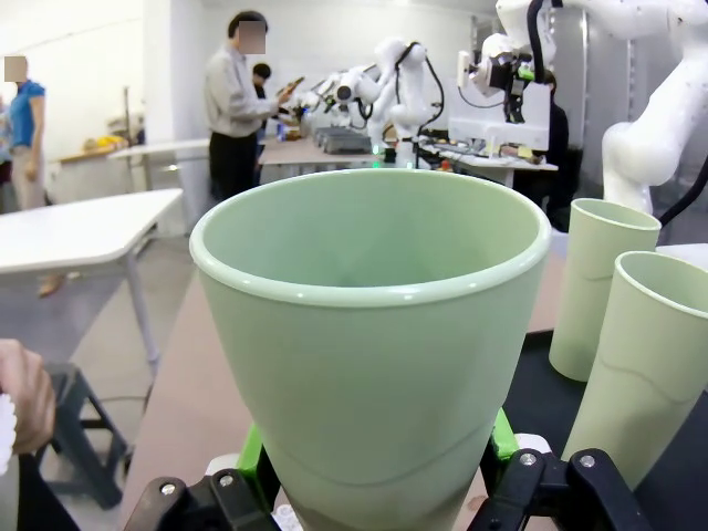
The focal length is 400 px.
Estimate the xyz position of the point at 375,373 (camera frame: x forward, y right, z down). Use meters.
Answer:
(0.061, 0.003, 0.016)

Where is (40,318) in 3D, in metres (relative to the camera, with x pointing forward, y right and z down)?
(2.031, -2.019, 0.299)

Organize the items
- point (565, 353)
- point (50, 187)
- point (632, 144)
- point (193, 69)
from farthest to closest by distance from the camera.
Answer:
point (50, 187) > point (193, 69) > point (632, 144) > point (565, 353)

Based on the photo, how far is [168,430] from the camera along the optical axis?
11.23 inches

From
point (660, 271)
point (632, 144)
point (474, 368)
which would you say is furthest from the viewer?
point (632, 144)

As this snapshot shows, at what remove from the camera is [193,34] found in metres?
3.241

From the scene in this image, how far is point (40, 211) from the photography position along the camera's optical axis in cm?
103.8

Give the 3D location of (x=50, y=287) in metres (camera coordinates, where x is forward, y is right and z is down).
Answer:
(2.346, -2.204, 0.111)

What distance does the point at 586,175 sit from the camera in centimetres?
332.3

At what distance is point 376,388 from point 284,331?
0.018 m

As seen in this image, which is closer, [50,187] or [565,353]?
[565,353]

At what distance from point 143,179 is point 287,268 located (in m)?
3.727

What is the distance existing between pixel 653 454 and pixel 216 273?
252 mm

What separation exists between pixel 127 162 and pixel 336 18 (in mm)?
2947

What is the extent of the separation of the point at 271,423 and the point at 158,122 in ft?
11.956

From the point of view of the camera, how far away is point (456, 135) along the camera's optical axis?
2.197 metres

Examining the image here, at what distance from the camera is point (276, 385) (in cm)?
6.9

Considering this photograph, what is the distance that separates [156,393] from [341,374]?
0.332 metres

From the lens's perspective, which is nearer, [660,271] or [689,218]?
[660,271]

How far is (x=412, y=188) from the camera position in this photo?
121 millimetres

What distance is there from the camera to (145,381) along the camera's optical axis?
5.156 ft

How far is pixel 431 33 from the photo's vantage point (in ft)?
14.415

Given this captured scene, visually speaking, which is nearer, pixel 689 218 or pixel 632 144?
pixel 632 144
